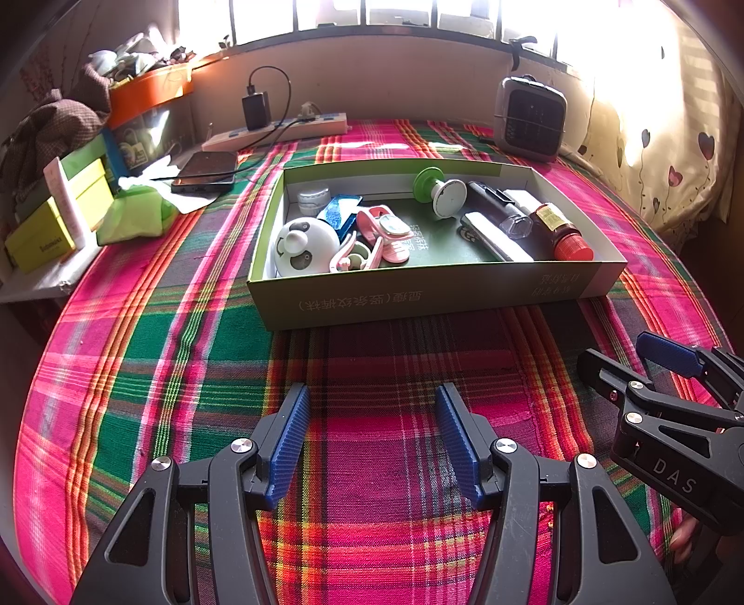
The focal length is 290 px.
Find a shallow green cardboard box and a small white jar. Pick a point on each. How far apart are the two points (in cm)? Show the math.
Shallow green cardboard box: at (418, 293), depth ≈ 13.6 cm
Small white jar: at (312, 198), depth ≈ 20.7 cm
Gap across the image ≈ 10.6 cm
Depth gap = 20.7 - 13.6 = 7.1 cm
Straight-line distance = √(gap across the image² + depth gap²) = √(10.6² + 7.1²) = 12.8 cm
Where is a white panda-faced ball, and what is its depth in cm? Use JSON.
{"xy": [304, 245], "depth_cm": 15.9}
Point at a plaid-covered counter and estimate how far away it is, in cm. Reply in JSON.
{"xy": [139, 354], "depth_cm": 13.8}
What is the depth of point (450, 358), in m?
0.137
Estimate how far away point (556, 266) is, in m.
0.133
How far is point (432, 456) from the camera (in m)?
0.107
